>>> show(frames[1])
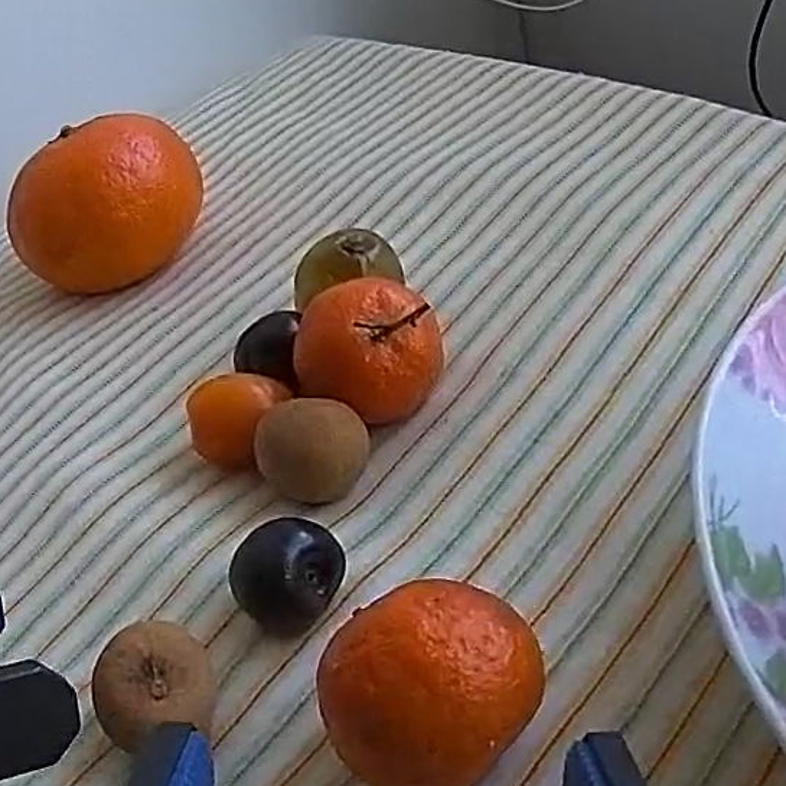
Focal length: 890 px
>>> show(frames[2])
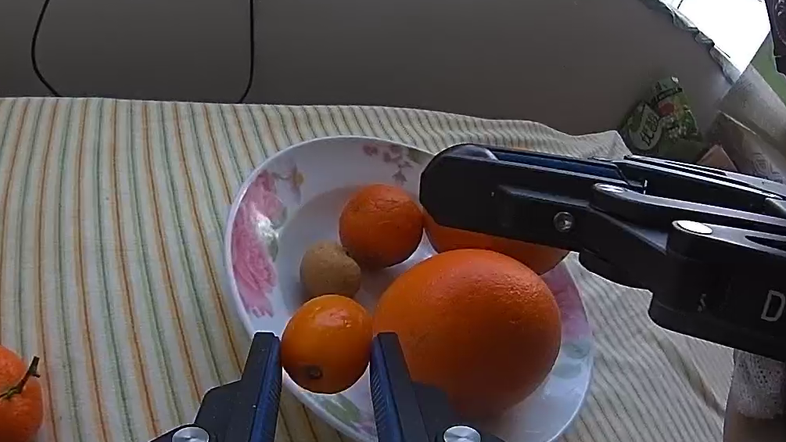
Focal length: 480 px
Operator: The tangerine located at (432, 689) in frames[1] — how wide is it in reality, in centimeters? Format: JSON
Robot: {"answer_cm": 3.3}
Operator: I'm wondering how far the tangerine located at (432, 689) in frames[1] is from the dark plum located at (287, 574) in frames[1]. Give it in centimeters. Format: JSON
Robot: {"answer_cm": 5.3}
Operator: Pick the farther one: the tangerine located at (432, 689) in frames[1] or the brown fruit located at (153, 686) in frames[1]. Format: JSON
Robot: {"answer": "brown fruit"}
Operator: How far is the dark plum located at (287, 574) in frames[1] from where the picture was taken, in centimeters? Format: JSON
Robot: {"answer_cm": 17.8}
